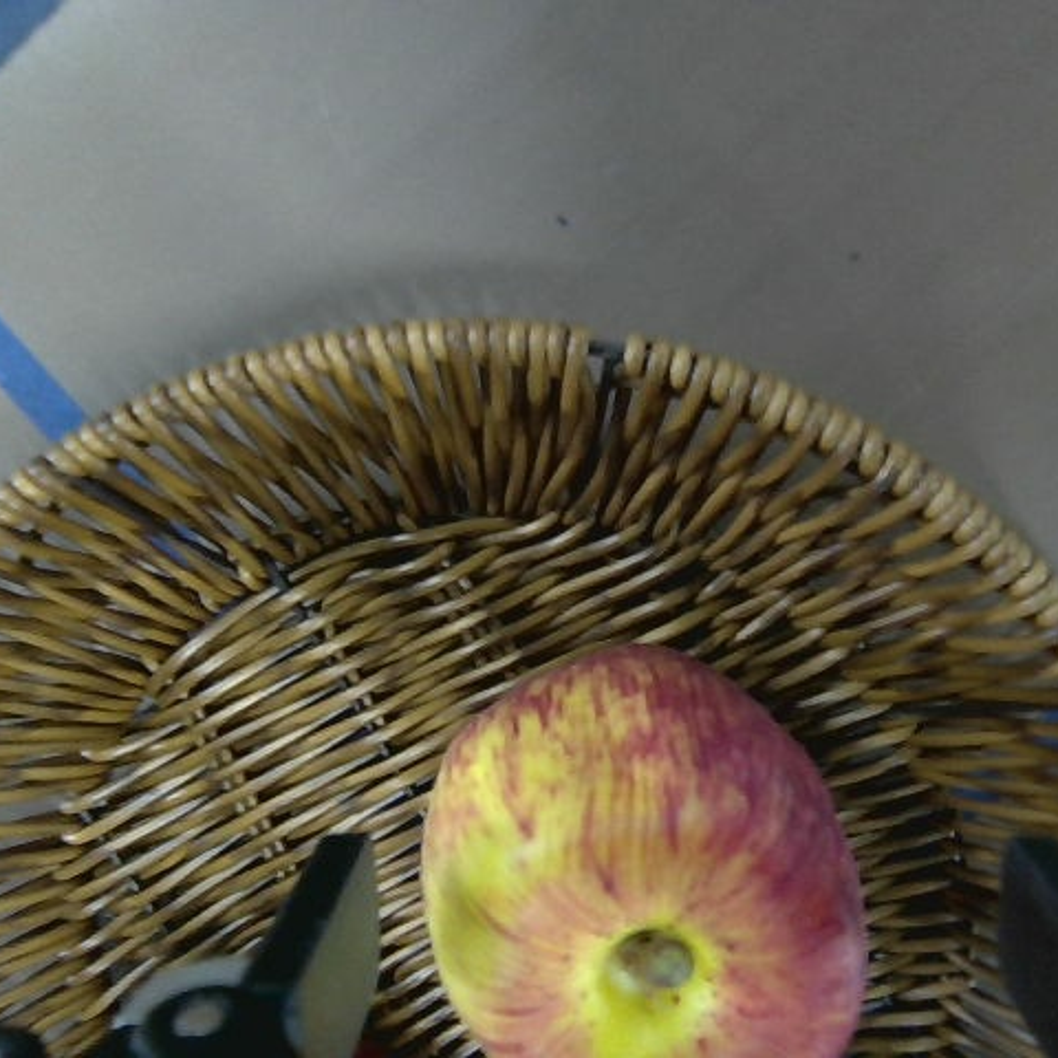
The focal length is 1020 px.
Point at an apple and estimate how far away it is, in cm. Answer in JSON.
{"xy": [642, 880], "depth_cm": 13.0}
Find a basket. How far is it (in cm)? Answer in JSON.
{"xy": [206, 644], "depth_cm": 17.8}
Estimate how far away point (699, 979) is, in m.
0.13
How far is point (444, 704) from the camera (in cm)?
18.1
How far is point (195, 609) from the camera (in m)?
0.18
